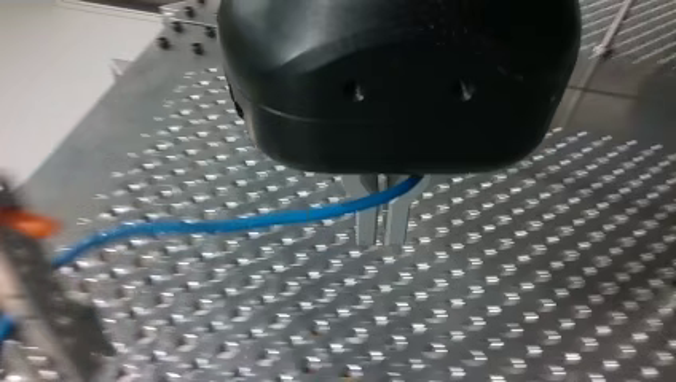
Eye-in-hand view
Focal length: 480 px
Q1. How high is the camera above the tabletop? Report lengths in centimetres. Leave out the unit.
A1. 22.1

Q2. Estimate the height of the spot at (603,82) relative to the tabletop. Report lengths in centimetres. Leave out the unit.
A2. 0.0

